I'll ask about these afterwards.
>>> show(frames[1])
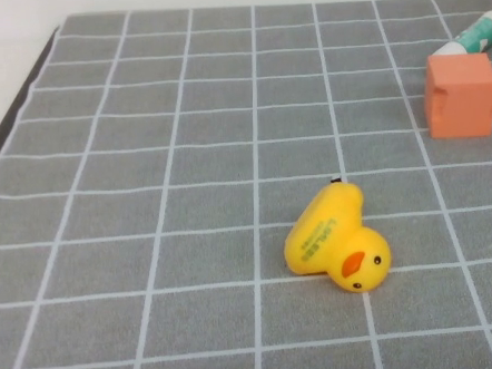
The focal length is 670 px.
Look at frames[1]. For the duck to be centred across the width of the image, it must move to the left.
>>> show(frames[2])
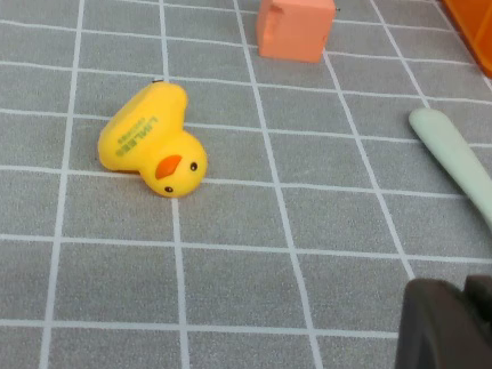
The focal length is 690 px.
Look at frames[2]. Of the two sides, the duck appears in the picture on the left.
